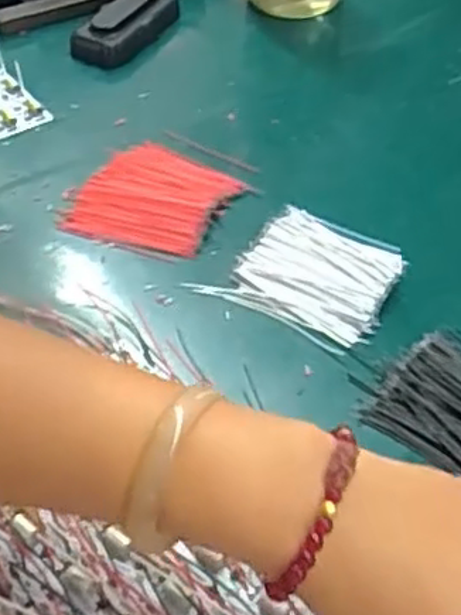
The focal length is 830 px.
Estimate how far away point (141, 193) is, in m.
0.541
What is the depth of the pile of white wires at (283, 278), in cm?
49.9
